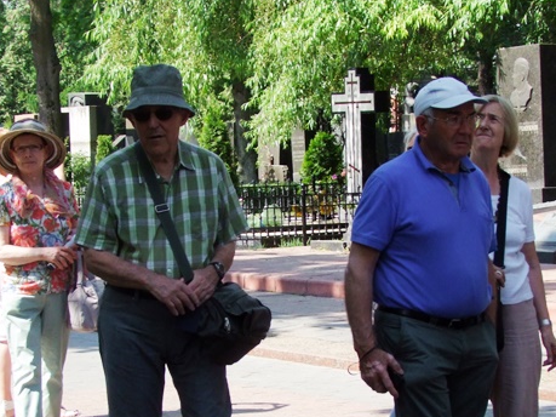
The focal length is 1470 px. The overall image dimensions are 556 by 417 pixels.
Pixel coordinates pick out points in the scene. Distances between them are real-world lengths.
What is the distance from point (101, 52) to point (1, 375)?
21899 millimetres

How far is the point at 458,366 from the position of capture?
5.18 metres

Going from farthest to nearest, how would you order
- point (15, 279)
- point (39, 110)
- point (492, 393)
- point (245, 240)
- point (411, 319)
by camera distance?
point (39, 110)
point (245, 240)
point (15, 279)
point (492, 393)
point (411, 319)

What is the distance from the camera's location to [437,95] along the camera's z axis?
202 inches

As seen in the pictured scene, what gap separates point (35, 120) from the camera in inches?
331

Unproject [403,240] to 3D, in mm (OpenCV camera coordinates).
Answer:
(440, 112, 5149)

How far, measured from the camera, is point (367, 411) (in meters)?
9.72

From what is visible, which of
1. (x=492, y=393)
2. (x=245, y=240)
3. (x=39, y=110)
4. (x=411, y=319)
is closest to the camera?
(x=411, y=319)

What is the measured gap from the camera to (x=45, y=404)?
27.0 feet

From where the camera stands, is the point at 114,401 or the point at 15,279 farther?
the point at 15,279

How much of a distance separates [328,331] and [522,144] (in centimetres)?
1118

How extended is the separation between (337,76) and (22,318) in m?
20.0

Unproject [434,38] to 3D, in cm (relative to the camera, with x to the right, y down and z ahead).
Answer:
(300, -326, 2849)

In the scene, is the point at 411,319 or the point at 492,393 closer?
the point at 411,319

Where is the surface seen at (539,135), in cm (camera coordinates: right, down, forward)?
(423, -118, 2384)

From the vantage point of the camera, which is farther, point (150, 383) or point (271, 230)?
point (271, 230)

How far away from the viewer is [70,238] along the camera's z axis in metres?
8.28

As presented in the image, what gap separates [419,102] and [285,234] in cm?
2053

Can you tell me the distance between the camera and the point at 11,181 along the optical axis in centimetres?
822

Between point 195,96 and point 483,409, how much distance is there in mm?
23656

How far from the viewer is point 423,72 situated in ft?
105

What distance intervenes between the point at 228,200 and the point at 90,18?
40.7m

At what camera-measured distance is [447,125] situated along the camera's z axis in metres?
5.13
